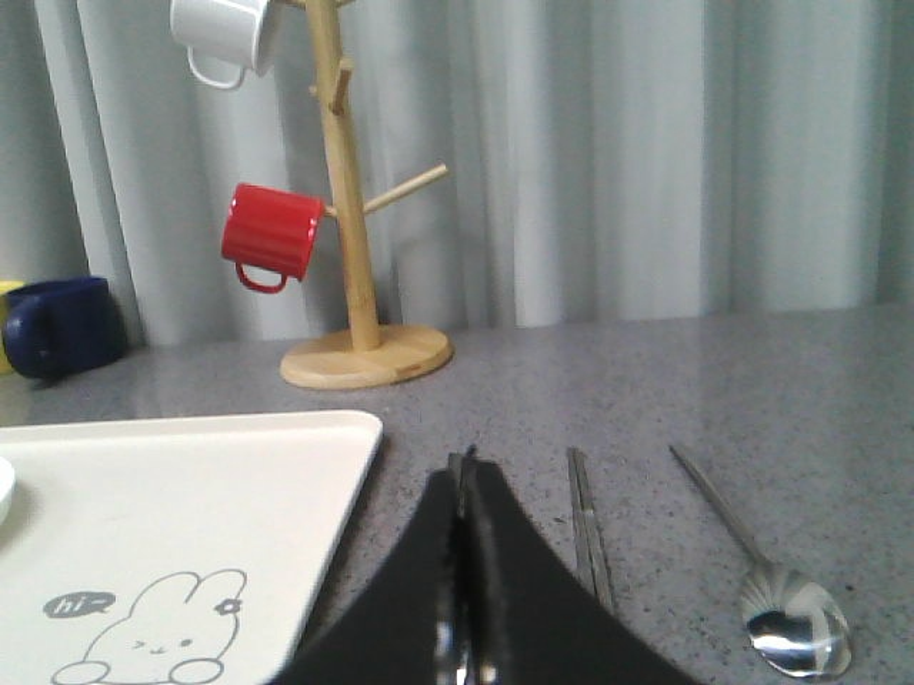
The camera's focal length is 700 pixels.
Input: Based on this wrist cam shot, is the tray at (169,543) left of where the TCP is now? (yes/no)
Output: yes
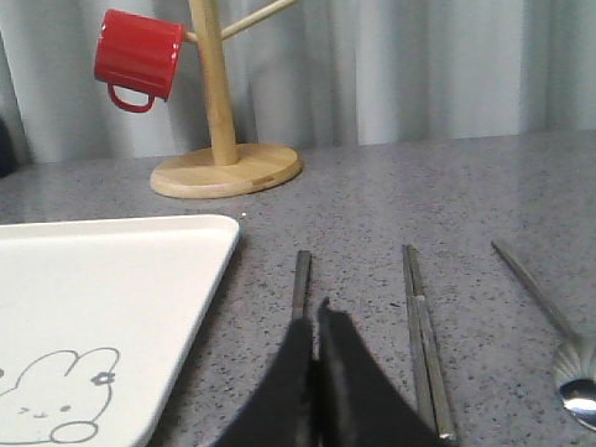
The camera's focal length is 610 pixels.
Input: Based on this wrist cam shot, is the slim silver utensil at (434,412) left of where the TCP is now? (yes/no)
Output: no
